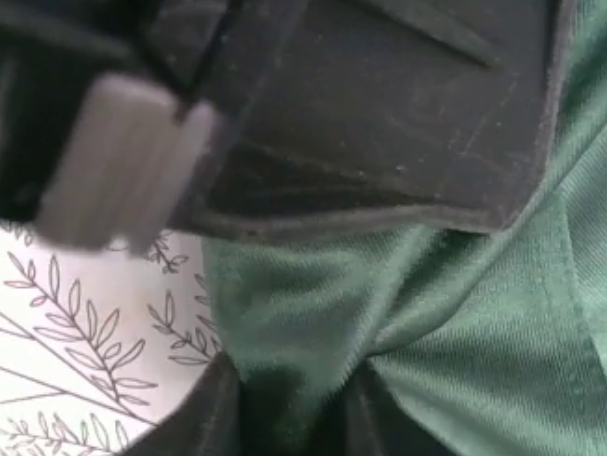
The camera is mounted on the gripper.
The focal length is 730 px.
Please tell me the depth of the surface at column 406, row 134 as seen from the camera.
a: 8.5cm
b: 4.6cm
a
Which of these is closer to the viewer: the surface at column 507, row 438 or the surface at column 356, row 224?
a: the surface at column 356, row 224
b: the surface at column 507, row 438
a
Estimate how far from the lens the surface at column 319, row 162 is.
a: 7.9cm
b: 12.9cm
a
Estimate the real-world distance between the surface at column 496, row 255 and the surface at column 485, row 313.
1.3cm
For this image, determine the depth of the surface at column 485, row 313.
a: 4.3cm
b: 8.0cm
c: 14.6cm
c
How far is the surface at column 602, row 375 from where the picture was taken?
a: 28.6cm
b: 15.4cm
b
